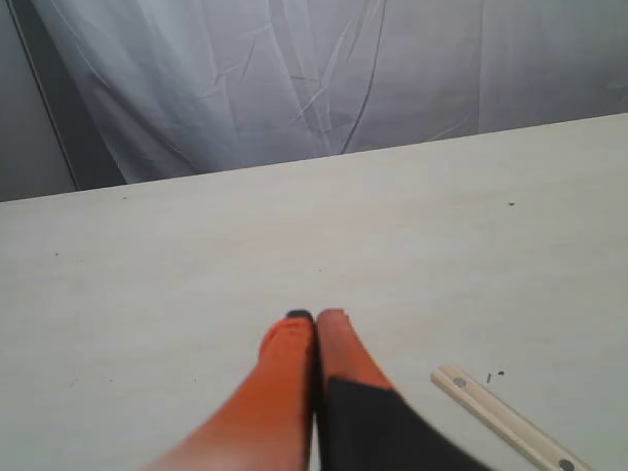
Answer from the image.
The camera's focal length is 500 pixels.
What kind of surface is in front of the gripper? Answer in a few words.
A pale, flat tabletop
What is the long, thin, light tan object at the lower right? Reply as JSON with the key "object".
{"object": "stick with small holes"}
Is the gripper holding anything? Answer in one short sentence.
No, nothing can be seen in the gripper's grasp.
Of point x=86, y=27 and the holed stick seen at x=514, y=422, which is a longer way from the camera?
point x=86, y=27
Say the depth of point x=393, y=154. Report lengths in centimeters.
67.5 cm
